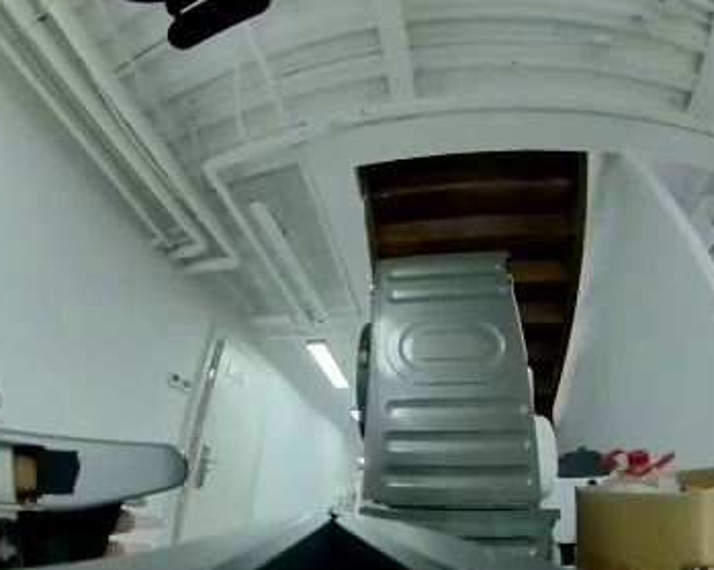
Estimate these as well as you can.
how much further is the point at (346, 329) than the point at (393, 121) from the cam
[metres] Round it.

about 1.5 m

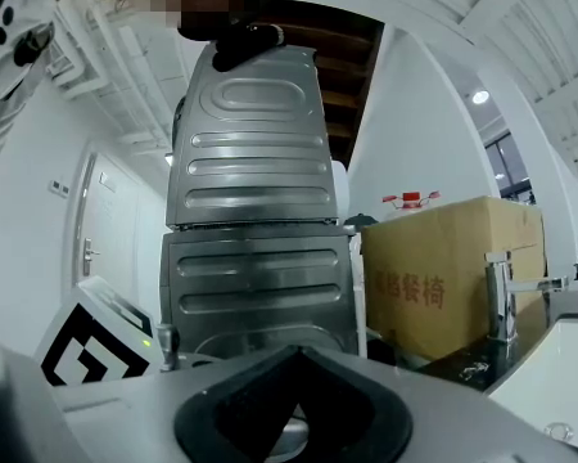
how much further is the point at (129, 224) than the point at (175, 197) from the cam
[metres] Round it.

about 1.6 m

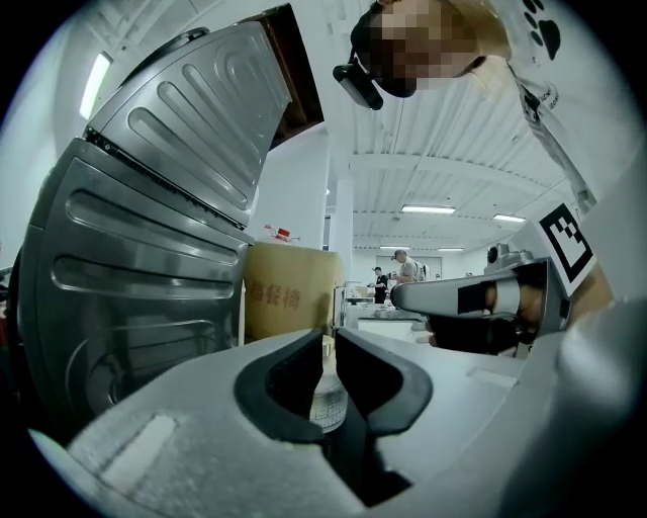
how much further is the point at (439, 183) than the point at (421, 133) from the cam
[metres] Round it.

about 0.9 m

